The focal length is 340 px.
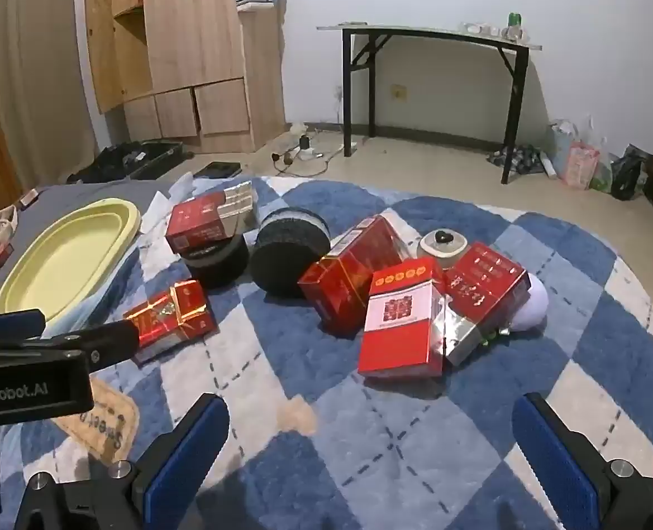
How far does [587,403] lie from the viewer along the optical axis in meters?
0.178

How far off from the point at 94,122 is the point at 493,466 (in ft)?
8.557

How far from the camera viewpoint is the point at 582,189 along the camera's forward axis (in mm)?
1386

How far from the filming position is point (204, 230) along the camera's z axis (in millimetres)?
294

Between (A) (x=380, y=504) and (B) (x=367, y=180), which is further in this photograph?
(B) (x=367, y=180)

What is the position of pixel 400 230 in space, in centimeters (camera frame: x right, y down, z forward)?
(7.5, -3.6, 35.4)

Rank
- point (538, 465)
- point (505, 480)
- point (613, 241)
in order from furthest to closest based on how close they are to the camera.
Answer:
point (613, 241) > point (505, 480) > point (538, 465)

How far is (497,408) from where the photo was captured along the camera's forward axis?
0.196 metres

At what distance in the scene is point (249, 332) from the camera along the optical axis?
0.917 feet

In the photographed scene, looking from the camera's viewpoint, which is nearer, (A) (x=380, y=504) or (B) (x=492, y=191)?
(A) (x=380, y=504)

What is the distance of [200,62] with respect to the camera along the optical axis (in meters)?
1.548

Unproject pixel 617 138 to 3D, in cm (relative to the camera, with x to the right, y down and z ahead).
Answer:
(150.9, -75.0, 129.6)

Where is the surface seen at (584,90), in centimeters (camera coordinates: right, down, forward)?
(125.8, -95.9, 125.9)

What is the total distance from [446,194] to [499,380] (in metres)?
1.253

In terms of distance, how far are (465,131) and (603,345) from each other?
1.782 metres

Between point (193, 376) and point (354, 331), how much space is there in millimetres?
135

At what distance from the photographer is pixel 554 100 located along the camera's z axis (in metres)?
1.374

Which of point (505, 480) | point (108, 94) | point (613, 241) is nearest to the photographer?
point (505, 480)

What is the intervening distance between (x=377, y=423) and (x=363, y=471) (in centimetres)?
3.4

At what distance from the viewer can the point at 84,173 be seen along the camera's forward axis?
1631 mm

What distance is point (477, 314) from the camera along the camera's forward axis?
8.33 inches

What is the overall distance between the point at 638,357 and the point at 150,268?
0.501 m

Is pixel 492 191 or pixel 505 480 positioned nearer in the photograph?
pixel 505 480
